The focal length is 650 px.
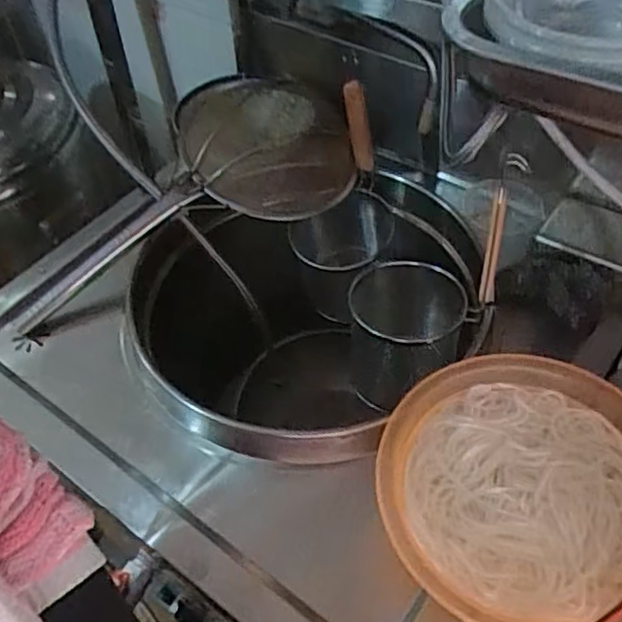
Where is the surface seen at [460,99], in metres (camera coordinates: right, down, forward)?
(0.182, -0.258, 0.795)

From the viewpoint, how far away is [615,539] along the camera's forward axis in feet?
1.697

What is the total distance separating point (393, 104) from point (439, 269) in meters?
0.261

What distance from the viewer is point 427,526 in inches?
20.72

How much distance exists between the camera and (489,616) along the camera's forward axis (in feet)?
1.561

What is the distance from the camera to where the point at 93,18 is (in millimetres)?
738

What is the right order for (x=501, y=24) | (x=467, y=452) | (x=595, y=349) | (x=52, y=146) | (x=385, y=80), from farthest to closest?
(x=52, y=146), (x=385, y=80), (x=595, y=349), (x=467, y=452), (x=501, y=24)

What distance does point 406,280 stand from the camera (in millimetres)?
790

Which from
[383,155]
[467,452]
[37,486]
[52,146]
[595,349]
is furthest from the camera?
[52,146]

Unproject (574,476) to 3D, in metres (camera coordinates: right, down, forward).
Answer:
(0.220, 0.138, 0.544)

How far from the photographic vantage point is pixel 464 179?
2.893 feet

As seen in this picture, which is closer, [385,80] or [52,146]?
[385,80]

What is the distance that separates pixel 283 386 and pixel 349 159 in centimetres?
37.3

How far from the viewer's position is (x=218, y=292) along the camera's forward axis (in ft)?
3.135

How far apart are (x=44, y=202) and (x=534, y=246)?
844 mm

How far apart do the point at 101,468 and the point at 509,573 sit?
391mm

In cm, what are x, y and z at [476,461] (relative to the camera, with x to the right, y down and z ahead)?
(14.3, 13.0, 56.3)

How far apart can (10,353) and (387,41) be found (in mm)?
584

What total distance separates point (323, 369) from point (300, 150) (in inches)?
13.33

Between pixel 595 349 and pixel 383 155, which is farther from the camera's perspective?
pixel 383 155

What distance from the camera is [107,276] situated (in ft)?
2.644

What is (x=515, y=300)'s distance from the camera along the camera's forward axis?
75.9 cm
